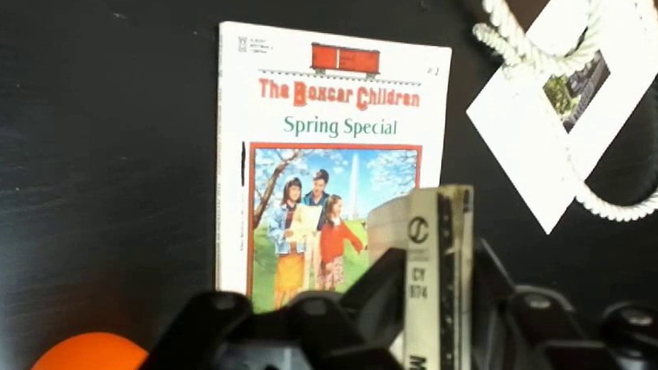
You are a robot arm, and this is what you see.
Estimate the camera's range to the book seen at (x=430, y=303). Roughly is fine. Reply in plain English.
Close to 0.15 meters.
Depth-wise, which is further back, the spot at (x=52, y=18) or the white-covered paperback seen at (x=337, y=94)? Reply in plain English.
The white-covered paperback seen at (x=337, y=94).
Estimate how far from the lens the spot at (x=631, y=122) is. Roughly is fine. Reply in plain English.
0.48 meters, roughly.
Which is further into the scene, the spot at (x=551, y=172) or the spot at (x=213, y=170)? Reply in plain English.
The farther one is the spot at (x=551, y=172).
how far away is the spot at (x=275, y=189) from the camera in this shot
Roughly is fine. Reply in plain English.
Close to 0.30 meters.
what depth is the spot at (x=247, y=196) at
Roughly is fine. Reply in plain English.
It's about 0.29 meters away.
how far away is the spot at (x=34, y=230) from the camera in this shot
Roughly is fine. Reply in plain English.
I'd estimate 0.25 meters.
Determine the distance from the white-covered paperback seen at (x=337, y=94) to the book seen at (x=430, y=303). Roughly is fine. Reply in plain English.
Looks like 0.18 meters.
